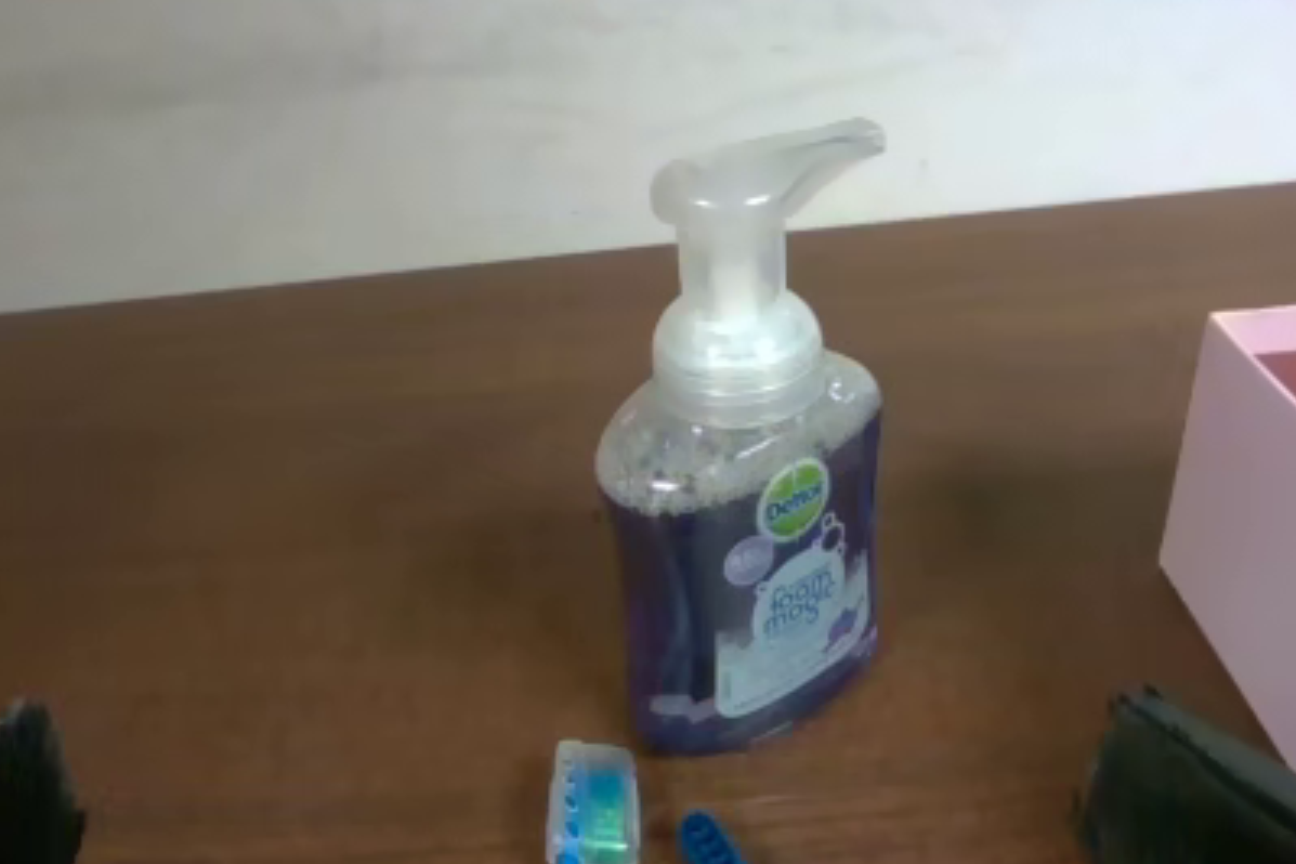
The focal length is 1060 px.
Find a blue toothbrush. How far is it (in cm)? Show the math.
Location: (596, 803)
Edge pixels: (547, 852), (638, 852)
Span in pixels = 638 − 547 = 91 px
Actual span ≈ 2.4 cm
Depth = focal length × actual span / span in pixels = 1060 × 2.4 / 91 = 28.0 cm
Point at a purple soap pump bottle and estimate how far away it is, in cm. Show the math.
Location: (738, 443)
Edge pixels: (606, 435), (875, 438)
Span in pixels = √((875 − 606)² + (438 − 435)²) = 269 px
Actual span ≈ 7.0 cm
Depth = focal length × actual span / span in pixels = 1060 × 7.0 / 269 = 27.6 cm
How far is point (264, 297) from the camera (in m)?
0.638
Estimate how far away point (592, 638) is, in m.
0.352
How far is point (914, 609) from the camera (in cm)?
34.3
